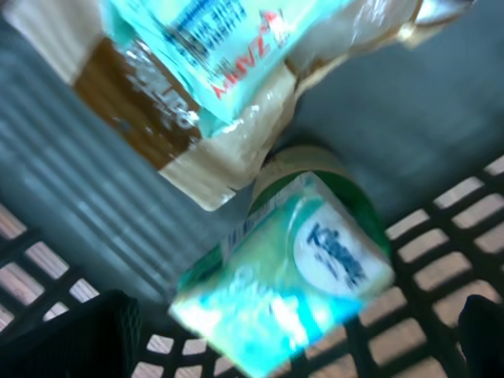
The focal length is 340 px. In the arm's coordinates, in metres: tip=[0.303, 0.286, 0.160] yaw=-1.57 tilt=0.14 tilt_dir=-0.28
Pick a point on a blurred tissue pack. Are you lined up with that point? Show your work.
Blurred tissue pack: at (294, 267)
Where the gripper would land: (290, 264)
Gap right in the picture ≈ 0.002 m
Gap up in the picture ≈ -0.001 m
Picture right, in the arm's axes = (cos(yaw), sin(yaw)) = (cos(-1.57), sin(-1.57)) = (0.001, -1.000)
Picture up, in the arm's axes = (-sin(yaw), cos(yaw)) = (1.000, 0.001)
Move = gap right × picture right + gap up × picture up = 0.002 × (0.001, -1.000) + (-0.001) × (1.000, 0.001) = (-0.001, -0.002) m
New position = tip + move = (0.303, 0.286) + (-0.001, -0.002) = (0.302, 0.284) m
Distance to move = √((-0.001)² + (-0.002)²) = 0.002 m
Lined up (within 0.02 m)? 0.002 < 0.02, so yes
